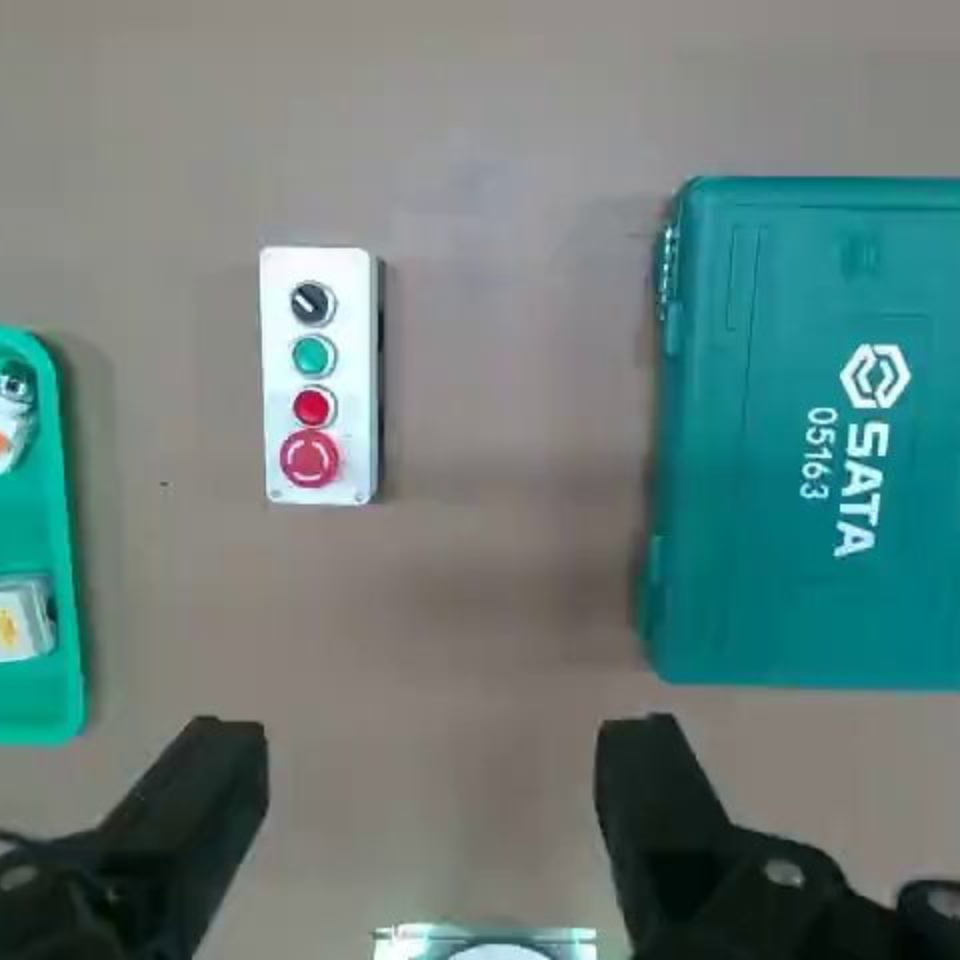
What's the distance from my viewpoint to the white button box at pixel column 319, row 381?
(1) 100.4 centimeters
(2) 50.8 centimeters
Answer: (2) 50.8 centimeters
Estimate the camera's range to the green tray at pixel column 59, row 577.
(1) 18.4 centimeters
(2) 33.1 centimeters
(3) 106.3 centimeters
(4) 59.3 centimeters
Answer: (4) 59.3 centimeters
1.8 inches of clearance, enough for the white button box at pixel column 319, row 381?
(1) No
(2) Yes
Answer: (1) No
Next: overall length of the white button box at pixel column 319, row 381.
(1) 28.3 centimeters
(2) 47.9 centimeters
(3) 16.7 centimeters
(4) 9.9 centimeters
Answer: (3) 16.7 centimeters
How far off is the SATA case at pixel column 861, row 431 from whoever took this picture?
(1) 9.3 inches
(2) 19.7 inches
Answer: (2) 19.7 inches
